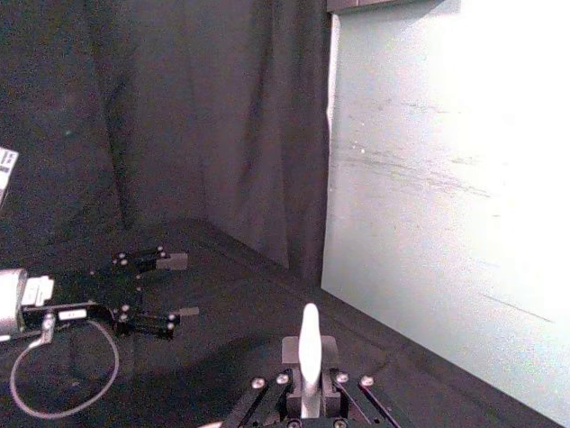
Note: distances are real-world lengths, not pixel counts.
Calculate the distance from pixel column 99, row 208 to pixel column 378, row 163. Straight-line distance, pixel column 99, row 208 to pixel column 378, row 163: 61.9 centimetres.
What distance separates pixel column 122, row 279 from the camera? The camera is separated from pixel column 122, row 279 by 35.7 centimetres.
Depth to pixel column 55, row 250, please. The camera is separated from pixel column 55, row 250 by 69.4 centimetres.
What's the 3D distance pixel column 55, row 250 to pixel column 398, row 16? Pixel column 55, row 250 and pixel column 398, row 16 are 82.8 centimetres apart.
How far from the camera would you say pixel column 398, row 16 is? In this image, the depth of pixel column 398, row 16 is roughly 70.9 centimetres.
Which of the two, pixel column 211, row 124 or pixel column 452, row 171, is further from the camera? In this photo, of pixel column 211, row 124 and pixel column 452, row 171, the more distant one is pixel column 211, row 124.
